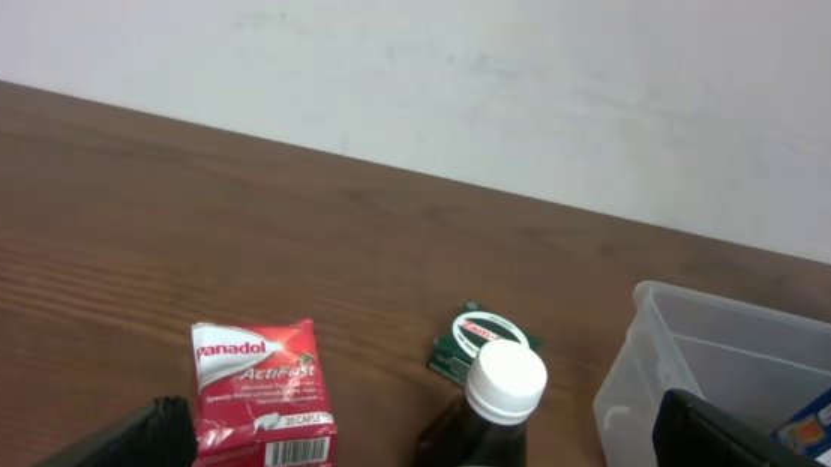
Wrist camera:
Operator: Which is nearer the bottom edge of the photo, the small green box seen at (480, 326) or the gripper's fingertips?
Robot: The gripper's fingertips are closer to the bottom edge than the small green box seen at (480, 326).
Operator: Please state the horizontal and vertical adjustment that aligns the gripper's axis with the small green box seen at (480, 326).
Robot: You'd move 5 centimeters to the right and 13 centimeters down.
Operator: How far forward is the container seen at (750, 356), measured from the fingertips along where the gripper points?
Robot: Looks like 18 centimeters.
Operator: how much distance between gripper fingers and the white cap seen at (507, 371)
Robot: 11 centimeters.
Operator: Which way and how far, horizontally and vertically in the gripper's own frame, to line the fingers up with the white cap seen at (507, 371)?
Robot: The in-plane displacement from the gripper axis to the white cap seen at (507, 371) amounts to 4 centimeters to the right and 6 centimeters down.
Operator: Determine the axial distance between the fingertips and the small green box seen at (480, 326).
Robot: 22 centimeters.
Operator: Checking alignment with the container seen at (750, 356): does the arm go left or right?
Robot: For the container seen at (750, 356), it's right.
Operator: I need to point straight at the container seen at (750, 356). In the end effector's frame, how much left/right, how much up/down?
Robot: The sideways and vertical offset from the gripper's axis to the container seen at (750, 356) is 22 centimeters to the right and 13 centimeters down.
